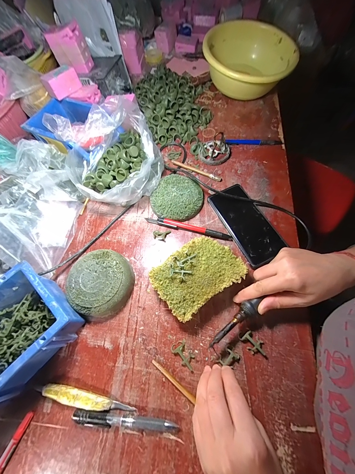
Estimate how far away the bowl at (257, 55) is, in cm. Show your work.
Edge pixels: (203, 54), (299, 54)
Real size across the line of sight ≈ 25.5 cm
Apparent size = 299 − 203 = 96 px
Focal length ≈ 190 px
Depth = focal length × real size / apparent size = 190 × 25.5 / 96 = 50.5 cm
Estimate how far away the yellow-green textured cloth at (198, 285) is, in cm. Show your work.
Edge pixels: (162, 300), (230, 249)
Real size across the line of sight ≈ 13.8 cm
Apparent size = √((230 − 162)² + (300 − 249)²) = 85 px
Depth = focal length × real size / apparent size = 190 × 13.8 / 85 = 30.8 cm
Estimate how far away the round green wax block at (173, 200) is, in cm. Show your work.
Edge pixels: (149, 197), (203, 197)
Real size across the line of sight ≈ 10.9 cm
Apparent size = 203 − 149 = 54 px
Depth = focal length × real size / apparent size = 190 × 10.9 / 54 = 38.4 cm
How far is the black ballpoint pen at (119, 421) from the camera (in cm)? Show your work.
Edge pixels: (72, 416), (179, 427)
Real size across the line of sight ≈ 14.1 cm
Apparent size = √((179 − 72)² + (427 − 416)²) = 108 px
Depth = focal length × real size / apparent size = 190 × 14.1 / 108 = 24.8 cm
